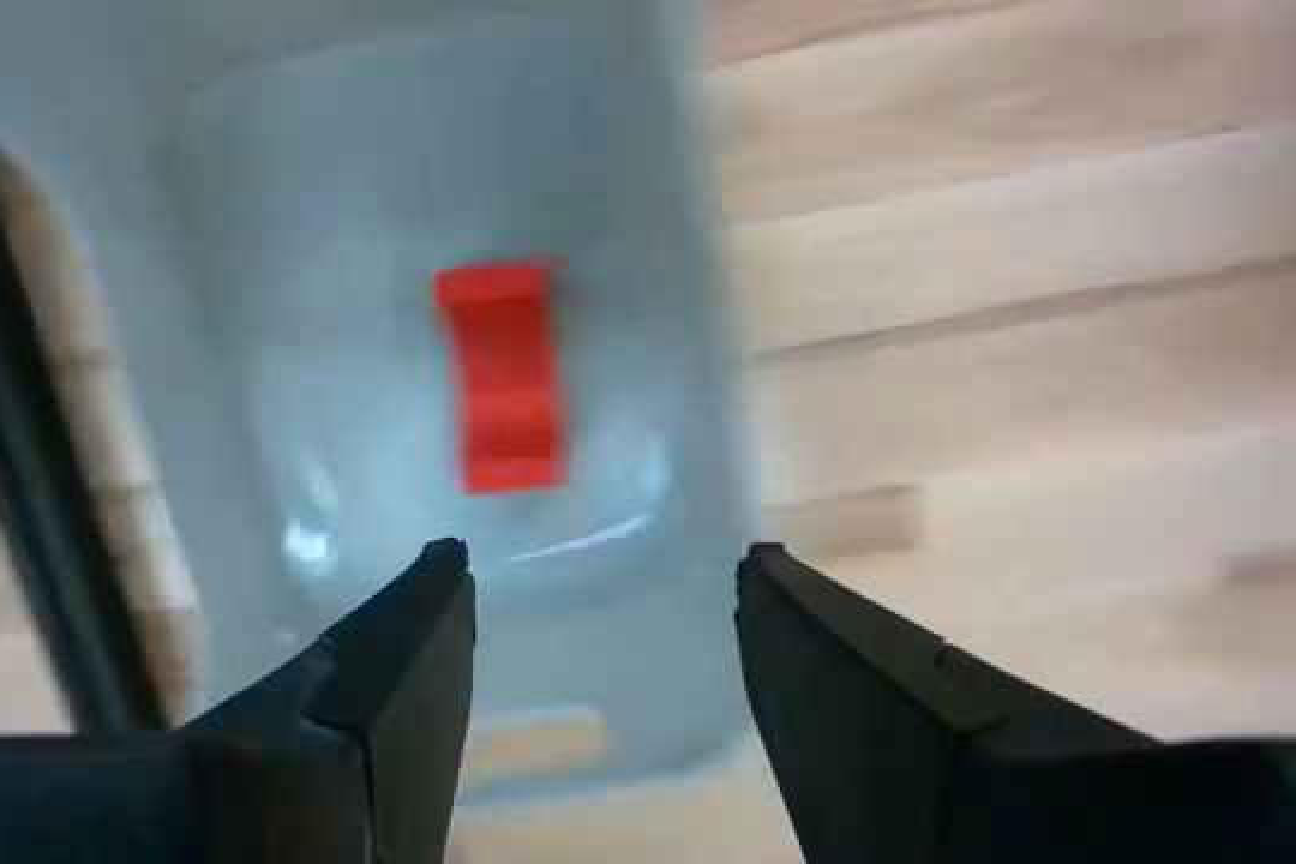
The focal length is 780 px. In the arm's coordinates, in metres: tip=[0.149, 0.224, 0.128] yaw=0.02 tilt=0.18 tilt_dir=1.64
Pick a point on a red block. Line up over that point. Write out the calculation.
Red block: pixel (505, 380)
Going straight down, the gripper lands at: (575, 428)
Gap right in the picture: about -0.020 m
Gap up in the picture: about 0.016 m
Picture right, in the arm's axes = (cos(yaw), sin(yaw)) = (cos(0.02), sin(0.02)) = (1.000, 0.020)
Picture up, in the arm's axes = (-sin(yaw), cos(yaw)) = (-0.020, 1.000)
Move = gap right * picture right + gap up * picture up = -0.020 * (1.000, 0.020) + 0.016 * (-0.020, 1.000) = (-0.020, 0.016) m
Target = tip + move = (0.149, 0.224) + (-0.020, 0.016) = (0.129, 0.240) m
Distance to move = sqrt((-0.020)^2 + 0.016^2) = 0.026 m
Lined up to begin with (within 0.02 m)? 0.026 >= 0.02, so no
